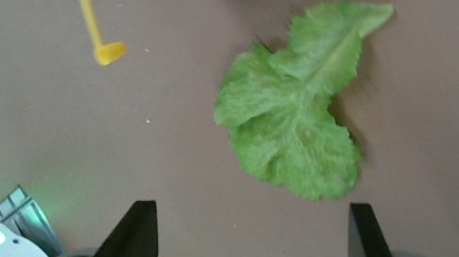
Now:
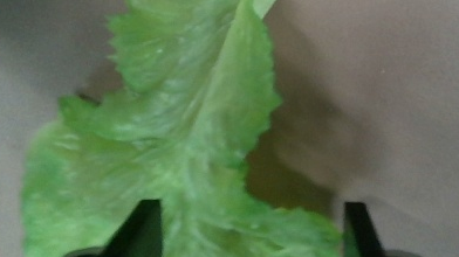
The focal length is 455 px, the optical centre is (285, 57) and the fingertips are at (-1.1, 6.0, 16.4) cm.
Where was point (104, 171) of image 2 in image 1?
[265, 83]
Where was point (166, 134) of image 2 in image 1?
[299, 76]
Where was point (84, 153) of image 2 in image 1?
[259, 72]
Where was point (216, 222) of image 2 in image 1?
[305, 125]
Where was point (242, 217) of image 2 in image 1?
[319, 126]
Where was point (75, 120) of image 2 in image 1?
[260, 55]
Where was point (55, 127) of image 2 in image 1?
[250, 55]
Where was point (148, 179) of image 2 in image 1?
[282, 95]
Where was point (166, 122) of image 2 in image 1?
[301, 71]
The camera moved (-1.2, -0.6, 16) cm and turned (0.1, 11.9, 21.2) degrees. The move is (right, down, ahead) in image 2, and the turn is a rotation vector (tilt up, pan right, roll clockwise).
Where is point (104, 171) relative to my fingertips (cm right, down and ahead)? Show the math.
In image 1: (265, 83)
Lens distortion: small
Without the rotation = (265, 83) rotated by (-0.1, -11.9, -21.2) degrees = (182, 108)
Parallax in x = 182 - 104 = 78 px
Pixels from centre = 182 - 285 = -103 px
Depth = (focal length · move right - pixels from centre · move ahead) / parallax = (455 · (-1.2) - (-103) · 16) / 78 = (-546 - (-1648)) / 78 = 1102 / 78 = 14.1 cm
Right of the camera = (x - centre x) · depth / focal length = (104 - 285) · 14.1 / 455 = -5.6 cm
Down from the camera = (y - centre y) · depth / focal length = (171 - 57) · 14.1 / 455 = 3.5 cm
Offset = (right, down, depth) - fingertips = (-5.6, 3.5, 14.1) - (-1.1, 6.0, 16.4) = (-4.5, -2.5, -2.3) cm
Between the fingers? no
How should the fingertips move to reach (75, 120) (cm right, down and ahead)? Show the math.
In image 1: (260, 55)
Lens distortion: small
Without the rotation = (260, 55) rotated by (-0.1, -11.9, -21.2) degrees = (166, 83)
Parallax in x = 166 - 75 = 91 px
Pixels from centre = 166 - 285 = -119 px
Depth = (focal length · move right - pixels from centre · move ahead) / parallax = (455 · (-1.2) - (-119) · 16) / 91 = (-546 - (-1904)) / 91 = 1358 / 91 = 14.9 cm
Right of the camera = (x - centre x) · depth / focal length = (75 - 285) · 14.9 / 455 = -6.9 cm
Down from the camera = (y - centre y) · depth / focal length = (120 - 57) · 14.9 / 455 = 2.1 cm
Offset = (right, down, depth) - fingertips = (-6.9, 2.1, 14.9) - (-1.1, 6.0, 16.4) = (-5.8, -3.9, -1.5) cm
Between the fingers? no
